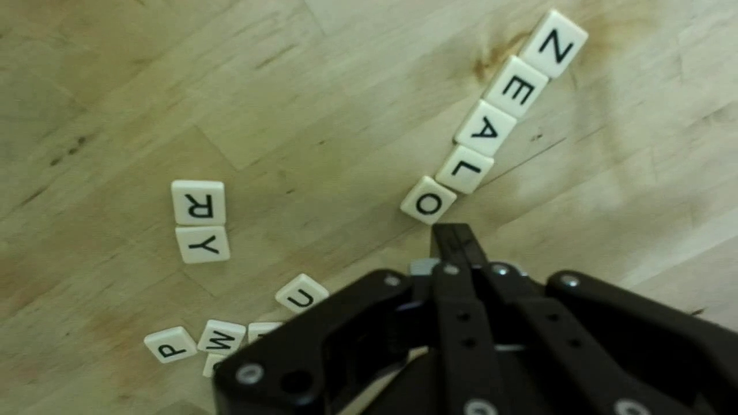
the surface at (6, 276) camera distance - 17 cm
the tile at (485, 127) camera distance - 17 cm
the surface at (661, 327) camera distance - 10 cm
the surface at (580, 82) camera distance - 17 cm
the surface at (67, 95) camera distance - 14 cm
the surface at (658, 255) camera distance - 24 cm
